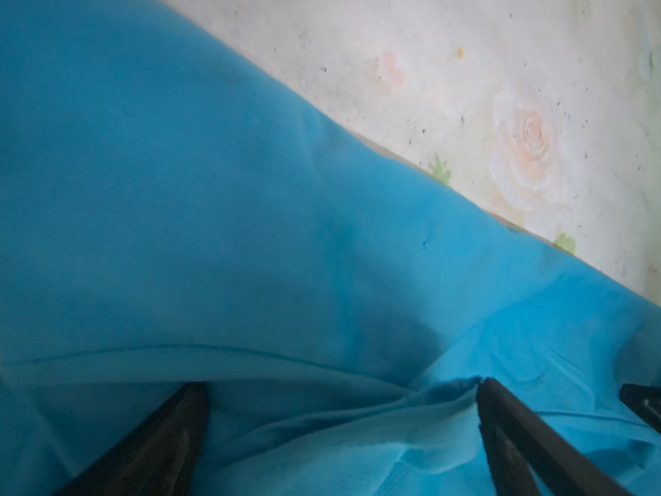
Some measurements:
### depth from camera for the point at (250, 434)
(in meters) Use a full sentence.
The distance between the lens and the point at (250, 434) is 0.10 meters.

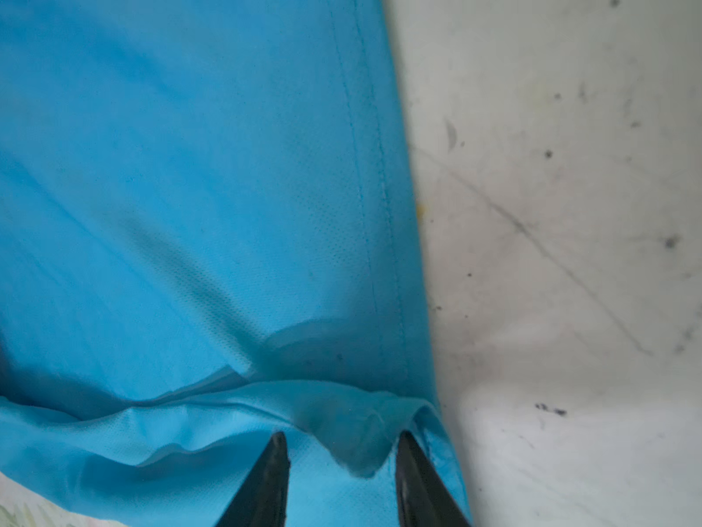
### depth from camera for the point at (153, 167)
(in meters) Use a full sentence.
The distance between the lens and the point at (153, 167) is 0.13 meters.

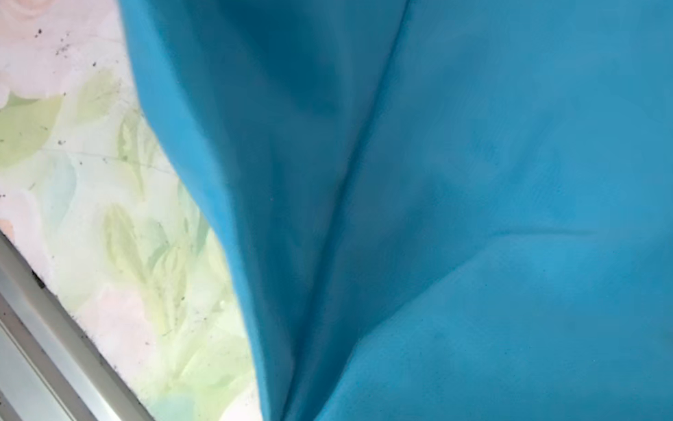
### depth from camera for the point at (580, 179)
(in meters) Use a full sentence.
The distance between the lens and the point at (580, 179) is 0.14 meters.

